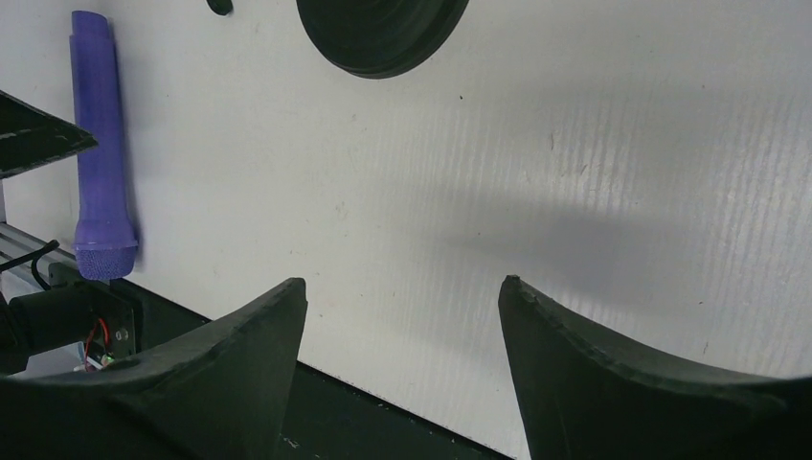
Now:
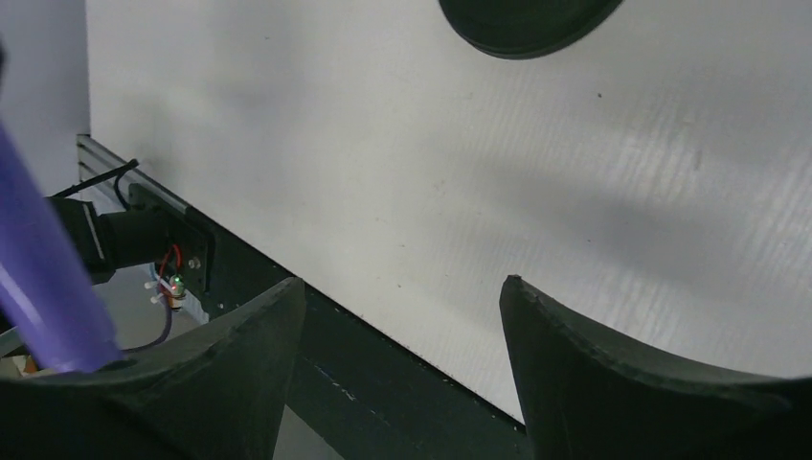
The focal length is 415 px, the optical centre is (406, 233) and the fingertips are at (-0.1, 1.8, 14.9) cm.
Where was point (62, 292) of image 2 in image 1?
out of view
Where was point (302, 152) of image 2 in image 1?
[212, 200]
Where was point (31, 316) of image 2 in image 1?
out of view
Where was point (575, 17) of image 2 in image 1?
[427, 28]
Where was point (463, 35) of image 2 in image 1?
[334, 62]
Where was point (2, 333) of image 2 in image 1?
out of view
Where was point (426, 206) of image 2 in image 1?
[333, 230]
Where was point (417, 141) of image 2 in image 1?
[313, 169]
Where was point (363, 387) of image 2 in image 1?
[303, 430]
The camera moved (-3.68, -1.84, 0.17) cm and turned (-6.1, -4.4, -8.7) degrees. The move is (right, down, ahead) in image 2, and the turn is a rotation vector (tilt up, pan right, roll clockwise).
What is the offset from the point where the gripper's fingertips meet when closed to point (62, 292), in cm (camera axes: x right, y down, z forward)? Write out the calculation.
In image 1: out of view, so can't triangulate
Estimated depth: about 18.3 cm
Right of the camera: about -15.4 cm
Down from the camera: about 2.6 cm
Offset = (right, down, depth) - fingertips = (-15.4, 2.6, 18.3) - (-0.1, 1.8, 14.9) = (-15.3, 0.8, 3.4) cm
Between the fingers? no
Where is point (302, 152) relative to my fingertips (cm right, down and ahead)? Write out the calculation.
In image 1: (212, 200)
Lens distortion: small
Without the rotation = (212, 200) rotated by (6.1, 4.4, 8.7) degrees = (257, 131)
Disparity in x = 257 - 302 = -45 px
Pixels from centre = 257 - 406 = -149 px
Depth = (focal length * move right - pixels from centre * move ahead) / disparity = (415 * (-3.68) - (-149) * 0.17) / (-45) = (-1527.2 - (-25.33)) / (-45) = -1501.87 / (-45) = 33.4 cm
Right of the camera = (x - centre x) * depth / focal length = (302 - 406) * 33.4 / 415 = -8.4 cm
Down from the camera = (y - centre y) * depth / focal length = (152 - 233) * 33.4 / 415 = -6.5 cm
Offset = (right, down, depth) - fingertips = (-8.4, -6.5, 33.4) - (-0.1, 1.8, 14.9) = (-8.3, -8.3, 18.5) cm
Between the fingers? no
